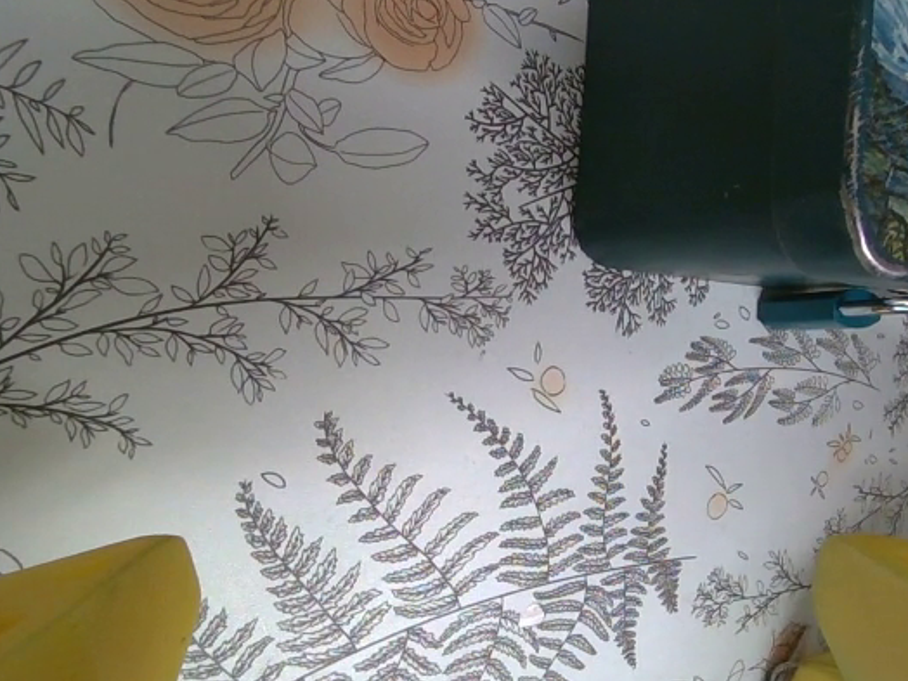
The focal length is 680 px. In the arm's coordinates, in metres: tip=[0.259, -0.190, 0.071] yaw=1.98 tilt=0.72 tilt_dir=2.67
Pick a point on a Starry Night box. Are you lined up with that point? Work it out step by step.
Starry Night box: pixel (825, 92)
Where the gripper would land if lowered straight down: (373, 474)
Offset right in the image ≈ 0.050 m
Offset up in the image ≈ 0.069 m
Image right, in the arm's axes = (cos(yaw), sin(yaw)) = (cos(1.98), sin(1.98)) = (-0.398, 0.917)
Image up, in the arm's axes = (-sin(yaw), cos(yaw)) = (-0.917, -0.398)
Move = offset right × image right + offset up × image up = 0.050 × (-0.398, 0.917) + 0.069 × (-0.917, -0.398) = (-0.083, 0.018) m
Goal = tip + move = (0.259, -0.190) + (-0.083, 0.018) = (0.176, -0.172) m
Distance to move = √((-0.083)² + 0.018²) = 0.085 m
Lined up (within 0.02 m)? 0.085 ≥ 0.02, so no
